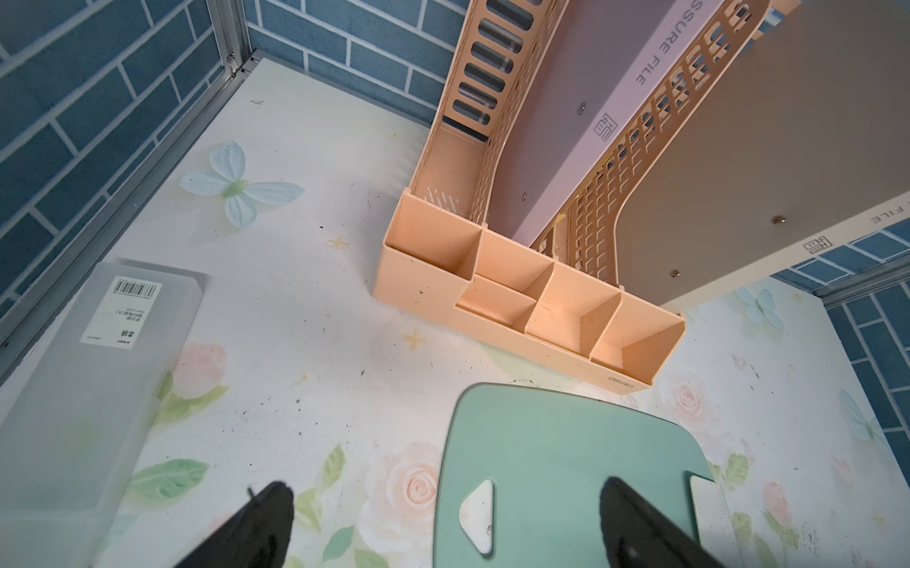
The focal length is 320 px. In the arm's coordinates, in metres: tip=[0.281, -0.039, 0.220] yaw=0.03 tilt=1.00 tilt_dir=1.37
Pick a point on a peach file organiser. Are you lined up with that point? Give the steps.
Peach file organiser: pixel (494, 290)
Spot straight below the gripper: (362, 486)
Error right in the image ≈ 0.106 m
Error up in the image ≈ 0.164 m
Image right, in the arm's axes = (cos(yaw), sin(yaw)) = (cos(0.03), sin(0.03)) = (1.000, 0.030)
Image up, in the arm's axes = (-sin(yaw), cos(yaw)) = (-0.030, 1.000)
Move = error right × image right + error up × image up = 0.106 × (1.000, 0.030) + 0.164 × (-0.030, 1.000) = (0.101, 0.167) m
Goal = tip + move = (0.281, -0.039) + (0.101, 0.167) = (0.382, 0.128) m
Distance to move = √(0.101² + 0.167²) = 0.195 m
Lined up (within 0.02 m)? 0.195 ≥ 0.02, so no
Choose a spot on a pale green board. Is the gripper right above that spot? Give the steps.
Pale green board: pixel (538, 440)
Spot straight below the gripper: (362, 486)
Error right in the image ≈ 0.177 m
Error up in the image ≈ 0.038 m
Image right, in the arm's axes = (cos(yaw), sin(yaw)) = (cos(0.03), sin(0.03)) = (1.000, 0.030)
Image up, in the arm's axes = (-sin(yaw), cos(yaw)) = (-0.030, 1.000)
Move = error right × image right + error up × image up = 0.177 × (1.000, 0.030) + 0.038 × (-0.030, 1.000) = (0.176, 0.043) m
Goal = tip + move = (0.281, -0.039) + (0.176, 0.043) = (0.457, 0.004) m
Distance to move = √(0.176² + 0.043²) = 0.181 m
Lined up (within 0.02 m)? 0.181 ≥ 0.02, so no
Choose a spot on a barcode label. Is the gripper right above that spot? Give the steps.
Barcode label: pixel (140, 288)
Spot straight below the gripper: (362, 486)
Error right in the image ≈ -0.198 m
Error up in the image ≈ 0.136 m
Image right, in the arm's axes = (cos(yaw), sin(yaw)) = (cos(0.03), sin(0.03)) = (1.000, 0.030)
Image up, in the arm's axes = (-sin(yaw), cos(yaw)) = (-0.030, 1.000)
Move = error right × image right + error up × image up = -0.198 × (1.000, 0.030) + 0.136 × (-0.030, 1.000) = (-0.202, 0.130) m
Goal = tip + move = (0.281, -0.039) + (-0.202, 0.130) = (0.079, 0.091) m
Distance to move = √((-0.202)² + 0.130²) = 0.240 m
Lined up (within 0.02 m)? 0.240 ≥ 0.02, so no
